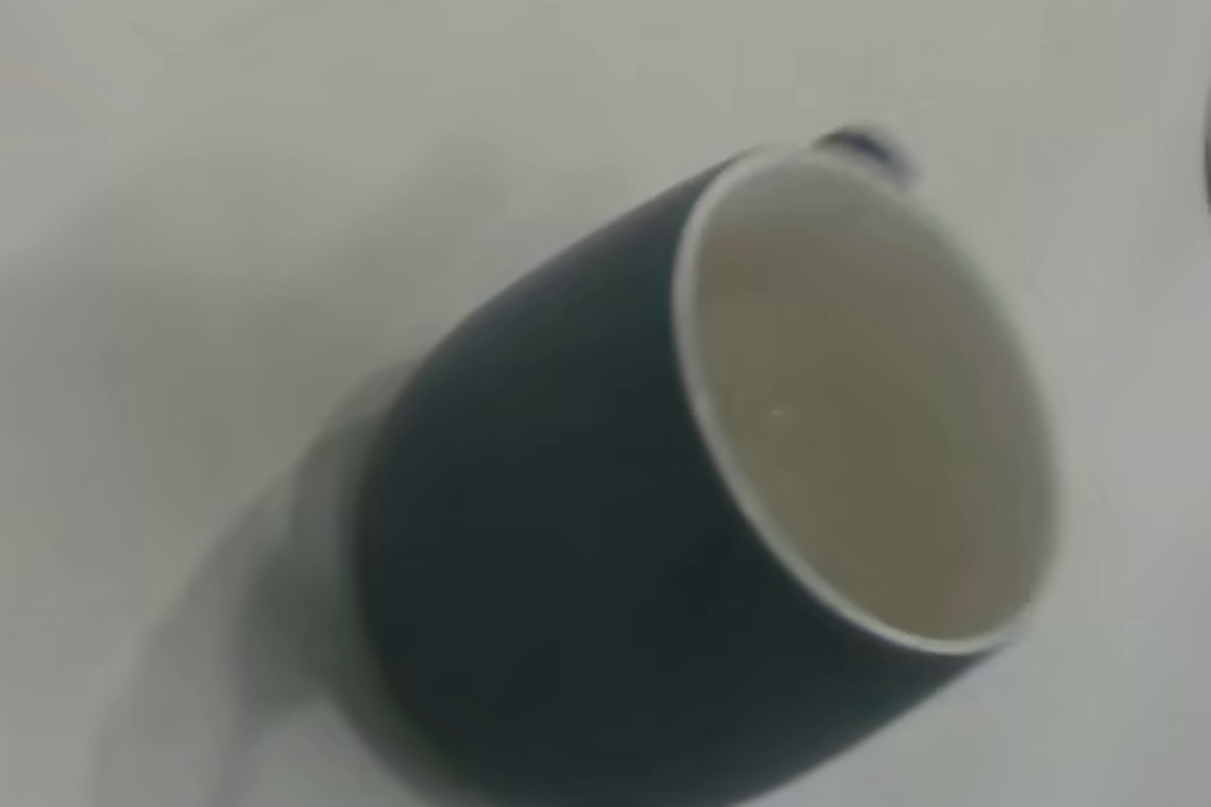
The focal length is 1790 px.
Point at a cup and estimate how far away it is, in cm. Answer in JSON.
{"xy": [706, 501], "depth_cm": 23.1}
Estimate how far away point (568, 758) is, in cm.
27.5
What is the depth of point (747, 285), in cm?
27.7
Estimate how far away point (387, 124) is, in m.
0.33
